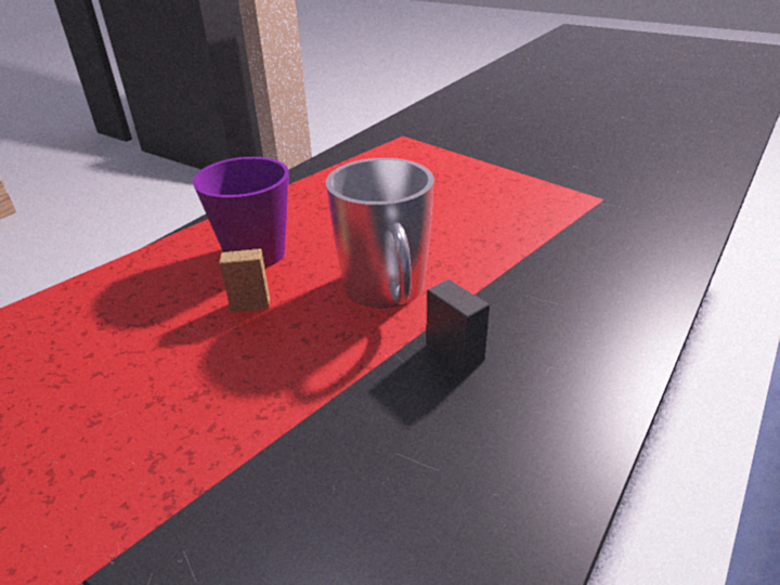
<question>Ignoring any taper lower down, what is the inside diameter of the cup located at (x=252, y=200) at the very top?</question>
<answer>8.5 centimeters</answer>
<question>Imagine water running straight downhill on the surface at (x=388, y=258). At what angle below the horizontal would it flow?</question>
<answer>86°</answer>
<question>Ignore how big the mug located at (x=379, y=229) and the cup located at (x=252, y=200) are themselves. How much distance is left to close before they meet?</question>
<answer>5.8 centimeters</answer>
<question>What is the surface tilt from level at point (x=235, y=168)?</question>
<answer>81°</answer>
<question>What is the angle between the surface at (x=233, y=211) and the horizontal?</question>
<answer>80°</answer>
